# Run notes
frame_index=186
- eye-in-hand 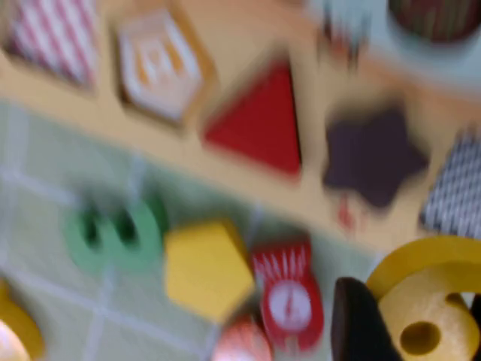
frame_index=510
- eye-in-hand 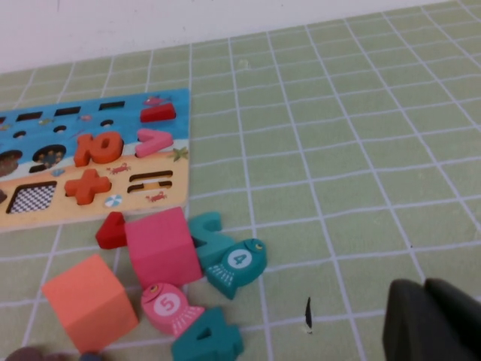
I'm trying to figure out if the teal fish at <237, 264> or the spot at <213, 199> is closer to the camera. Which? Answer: the teal fish at <237, 264>
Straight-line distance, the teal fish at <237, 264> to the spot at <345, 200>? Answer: approximately 8.5 cm
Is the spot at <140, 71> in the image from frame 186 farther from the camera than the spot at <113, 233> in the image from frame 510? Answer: no
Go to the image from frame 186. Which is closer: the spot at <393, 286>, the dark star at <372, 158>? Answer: the spot at <393, 286>
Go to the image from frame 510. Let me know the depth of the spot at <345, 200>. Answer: approximately 27.0 cm
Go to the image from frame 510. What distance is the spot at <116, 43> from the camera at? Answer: approximately 48.0 cm
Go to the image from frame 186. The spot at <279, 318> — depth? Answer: approximately 18.0 cm
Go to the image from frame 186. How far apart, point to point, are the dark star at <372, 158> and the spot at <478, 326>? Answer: approximately 6.5 cm
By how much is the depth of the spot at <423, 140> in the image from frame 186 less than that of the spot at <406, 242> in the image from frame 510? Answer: 7.9 cm
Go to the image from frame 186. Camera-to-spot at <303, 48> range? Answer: approximately 16.2 cm
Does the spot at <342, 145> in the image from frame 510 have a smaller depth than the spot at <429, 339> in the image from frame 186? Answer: no
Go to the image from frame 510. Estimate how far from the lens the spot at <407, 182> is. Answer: approximately 27.6 cm
